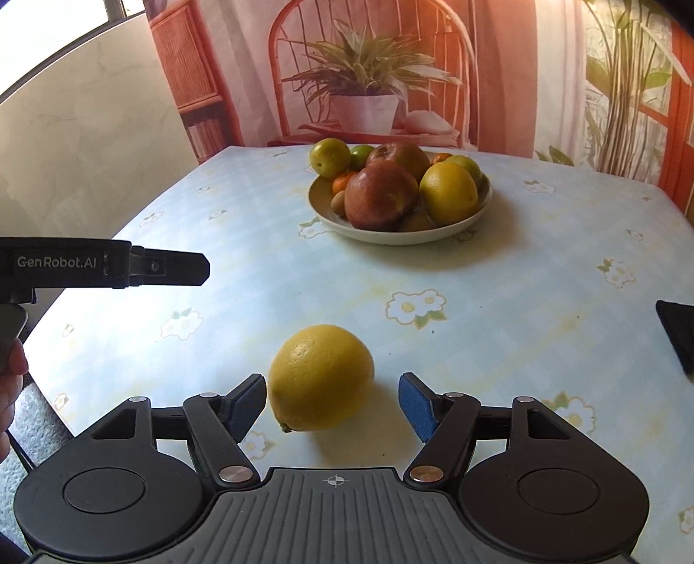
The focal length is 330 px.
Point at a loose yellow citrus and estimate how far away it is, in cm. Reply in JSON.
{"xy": [320, 376], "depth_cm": 13.1}
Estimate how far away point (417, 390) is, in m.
0.11
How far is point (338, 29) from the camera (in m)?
0.43
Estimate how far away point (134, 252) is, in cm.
12.8
